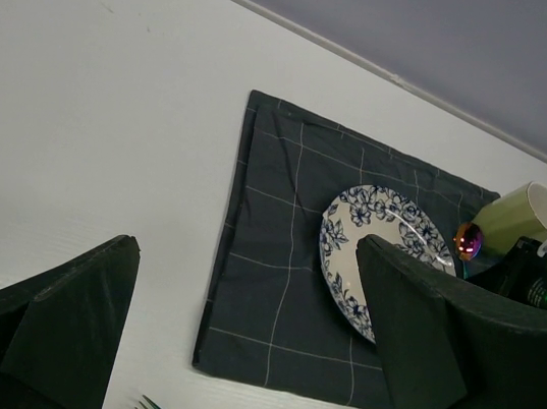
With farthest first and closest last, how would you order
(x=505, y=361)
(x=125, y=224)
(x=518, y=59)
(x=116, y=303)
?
(x=518, y=59)
(x=125, y=224)
(x=116, y=303)
(x=505, y=361)

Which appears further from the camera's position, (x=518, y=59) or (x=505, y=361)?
(x=518, y=59)

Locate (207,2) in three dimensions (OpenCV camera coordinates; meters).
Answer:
(-0.098, -0.300, 0.581)

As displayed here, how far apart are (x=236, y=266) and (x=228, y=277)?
15 mm

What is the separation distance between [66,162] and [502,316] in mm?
411

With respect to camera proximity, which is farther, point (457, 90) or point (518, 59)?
point (457, 90)

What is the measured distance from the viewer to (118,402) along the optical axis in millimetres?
332

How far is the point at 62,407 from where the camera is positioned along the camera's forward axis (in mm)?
94

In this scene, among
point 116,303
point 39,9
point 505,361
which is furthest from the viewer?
point 39,9

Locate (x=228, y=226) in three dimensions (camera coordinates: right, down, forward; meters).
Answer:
(-0.050, 0.024, 0.440)

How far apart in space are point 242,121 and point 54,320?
44.5 cm

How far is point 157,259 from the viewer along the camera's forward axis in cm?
39.4

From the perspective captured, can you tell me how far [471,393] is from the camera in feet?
0.24

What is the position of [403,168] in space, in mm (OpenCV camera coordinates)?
(195, -54, 601)

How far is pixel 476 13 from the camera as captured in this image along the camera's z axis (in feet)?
1.99

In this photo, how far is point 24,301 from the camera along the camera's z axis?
0.272ft

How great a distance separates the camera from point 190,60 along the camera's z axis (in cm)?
51.9

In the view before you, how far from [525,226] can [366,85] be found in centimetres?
31.6

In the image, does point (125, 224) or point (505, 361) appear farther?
point (125, 224)

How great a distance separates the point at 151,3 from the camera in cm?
53.0

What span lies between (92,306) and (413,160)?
1.932ft

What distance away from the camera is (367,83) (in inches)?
26.19
